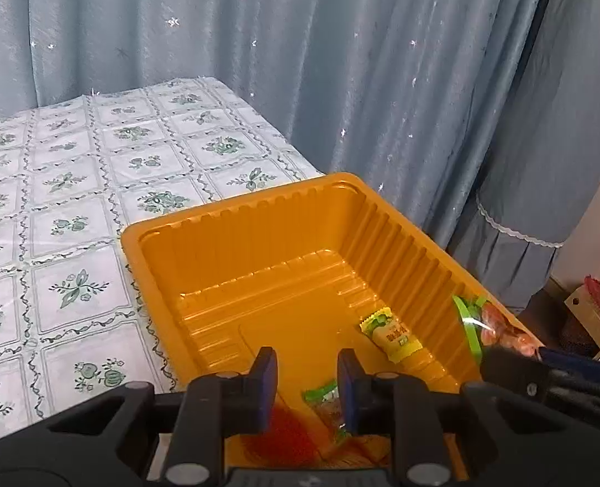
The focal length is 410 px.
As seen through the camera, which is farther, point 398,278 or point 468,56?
point 468,56

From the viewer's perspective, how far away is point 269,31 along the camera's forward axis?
79.5cm

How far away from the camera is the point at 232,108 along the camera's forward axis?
0.611 metres

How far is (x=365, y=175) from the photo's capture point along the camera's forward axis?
128.2 centimetres

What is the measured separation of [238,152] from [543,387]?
0.438m

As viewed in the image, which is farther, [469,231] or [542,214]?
[469,231]

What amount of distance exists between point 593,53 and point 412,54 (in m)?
0.504

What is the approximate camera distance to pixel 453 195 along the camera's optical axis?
1331mm

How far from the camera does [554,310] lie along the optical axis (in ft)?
4.505

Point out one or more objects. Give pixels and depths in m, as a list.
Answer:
- yellow candy [389,335]: 0.306 m
- red packet [284,432]: 0.246 m
- green candy [325,399]: 0.258 m
- orange tray [264,216]: 0.339 m
- tablecloth [16,216]: 0.364 m

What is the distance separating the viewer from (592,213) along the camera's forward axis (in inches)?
47.78

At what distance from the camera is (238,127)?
555 millimetres

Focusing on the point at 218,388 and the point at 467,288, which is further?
the point at 467,288

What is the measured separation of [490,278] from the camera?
1.275 metres

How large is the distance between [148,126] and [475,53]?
935mm

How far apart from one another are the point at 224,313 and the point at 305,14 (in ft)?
2.407

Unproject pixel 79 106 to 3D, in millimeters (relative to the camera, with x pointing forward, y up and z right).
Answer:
(574, 222, -355)

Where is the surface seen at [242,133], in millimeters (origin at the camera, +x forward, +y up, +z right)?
(540, 148, -78)
